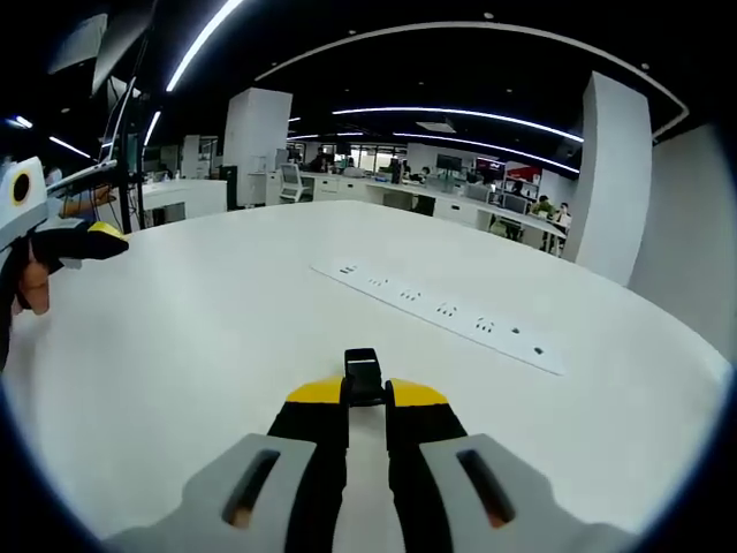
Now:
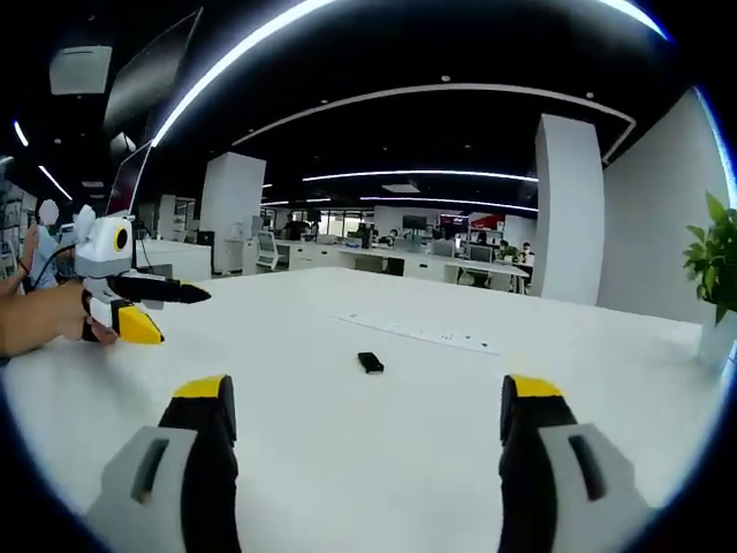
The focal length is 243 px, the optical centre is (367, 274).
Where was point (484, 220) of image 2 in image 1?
[520, 171]
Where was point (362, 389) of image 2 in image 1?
hidden
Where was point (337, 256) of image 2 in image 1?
[365, 189]
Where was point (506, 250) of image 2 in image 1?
[541, 205]
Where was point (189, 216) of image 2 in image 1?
[213, 153]
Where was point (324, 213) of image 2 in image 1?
[355, 147]
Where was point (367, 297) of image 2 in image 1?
[379, 241]
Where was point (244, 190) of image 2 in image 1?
[269, 125]
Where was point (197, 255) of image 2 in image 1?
[212, 190]
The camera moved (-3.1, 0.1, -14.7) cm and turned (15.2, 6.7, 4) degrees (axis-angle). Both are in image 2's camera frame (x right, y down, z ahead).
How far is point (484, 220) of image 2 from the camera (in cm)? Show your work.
In image 1: (520, 171)
Lens distortion: too large to triangulate
Depth ≈ 438.9 cm
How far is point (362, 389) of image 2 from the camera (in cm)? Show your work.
In image 1: hidden, so can't triangulate
Depth ≈ 21.2 cm
